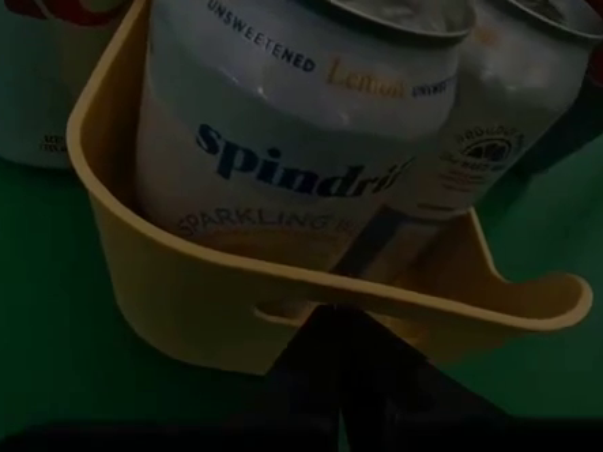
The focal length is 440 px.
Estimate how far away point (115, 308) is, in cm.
16.1
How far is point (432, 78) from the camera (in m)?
0.094
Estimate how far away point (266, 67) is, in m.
0.083
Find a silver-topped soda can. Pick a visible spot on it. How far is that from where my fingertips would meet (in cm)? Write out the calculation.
Where the fingertips would meet: pixel (331, 326), depth ≈ 11.0 cm
Silver-topped soda can: pixel (297, 100), depth ≈ 8.4 cm
Forward = object depth - fingertip depth = 8.4 - 11.0 = -2.6 cm
Right of the fingertips ≈ -0.9 cm
Down from the fingertips ≈ -4.8 cm
Total distance = √(forward² + right² + down²) = √((-2.6)² + (-0.9)² + (-4.8)²) = 5.5 cm
